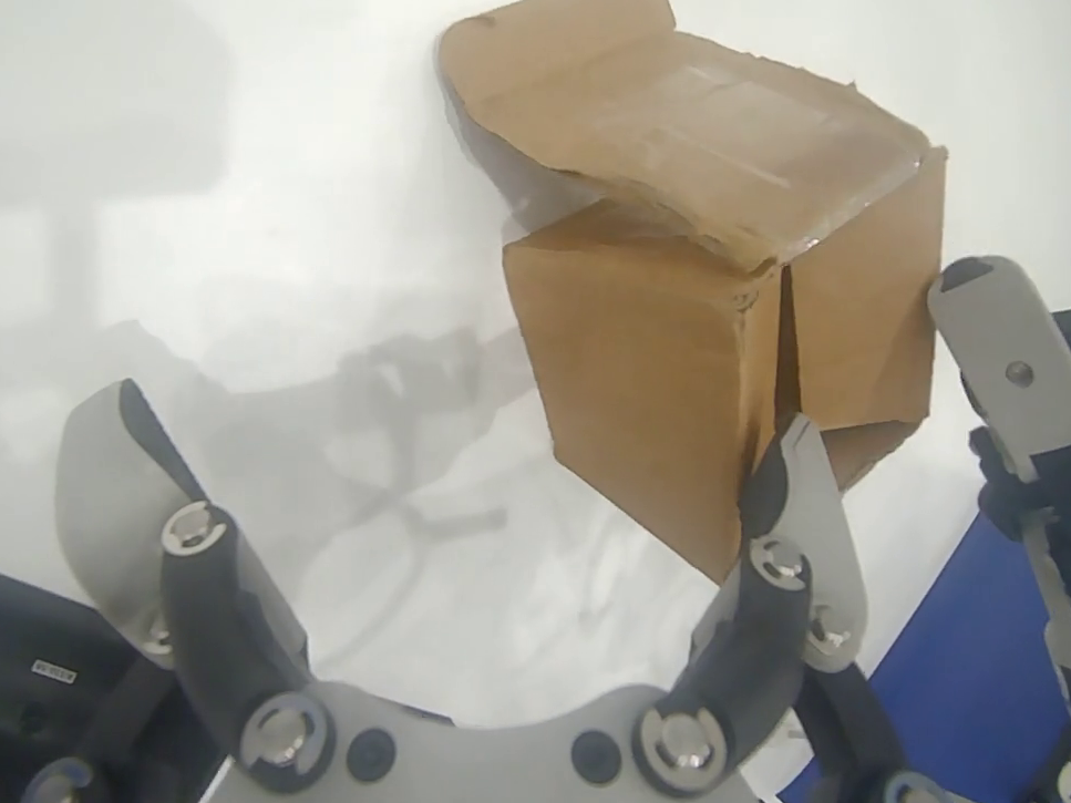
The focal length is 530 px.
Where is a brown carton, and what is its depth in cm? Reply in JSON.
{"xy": [754, 266], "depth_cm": 9.5}
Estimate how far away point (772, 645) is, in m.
0.072
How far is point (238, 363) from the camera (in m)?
0.132
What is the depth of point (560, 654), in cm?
22.9
